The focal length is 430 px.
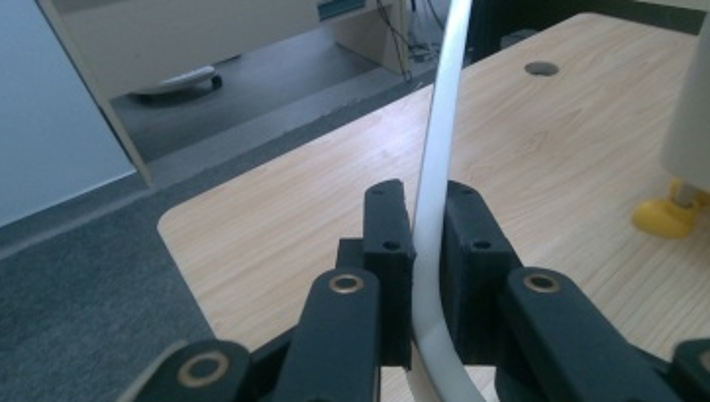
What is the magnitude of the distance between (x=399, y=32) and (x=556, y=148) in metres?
1.445

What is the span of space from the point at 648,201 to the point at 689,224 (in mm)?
37

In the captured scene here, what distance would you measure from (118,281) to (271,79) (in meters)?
1.152

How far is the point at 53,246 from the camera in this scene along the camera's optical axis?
4.319 ft

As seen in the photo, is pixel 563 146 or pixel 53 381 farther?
pixel 53 381

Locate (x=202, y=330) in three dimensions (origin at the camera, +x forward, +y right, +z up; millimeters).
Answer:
(1040, -361, -309)

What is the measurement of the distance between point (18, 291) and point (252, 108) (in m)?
0.999

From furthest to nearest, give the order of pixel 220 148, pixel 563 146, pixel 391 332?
pixel 220 148, pixel 563 146, pixel 391 332

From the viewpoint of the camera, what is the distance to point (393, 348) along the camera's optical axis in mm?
78

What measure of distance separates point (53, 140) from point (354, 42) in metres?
1.329

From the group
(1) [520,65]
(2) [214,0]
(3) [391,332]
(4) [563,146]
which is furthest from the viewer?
(2) [214,0]

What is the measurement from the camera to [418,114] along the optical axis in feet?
1.802

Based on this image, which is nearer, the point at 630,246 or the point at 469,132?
the point at 630,246

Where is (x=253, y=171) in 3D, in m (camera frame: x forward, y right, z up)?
(0.496, -0.115, 0.034)

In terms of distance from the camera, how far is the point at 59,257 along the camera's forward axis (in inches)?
50.24

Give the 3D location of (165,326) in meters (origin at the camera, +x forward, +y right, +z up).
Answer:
(1.061, -0.458, -0.305)

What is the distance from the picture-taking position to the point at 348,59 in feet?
6.762

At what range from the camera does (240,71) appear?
207.6 cm

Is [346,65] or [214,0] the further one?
[346,65]

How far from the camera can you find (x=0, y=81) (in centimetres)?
113.8

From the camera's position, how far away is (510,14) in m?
1.633

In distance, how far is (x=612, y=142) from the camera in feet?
1.529

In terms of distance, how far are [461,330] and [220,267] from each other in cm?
34.9
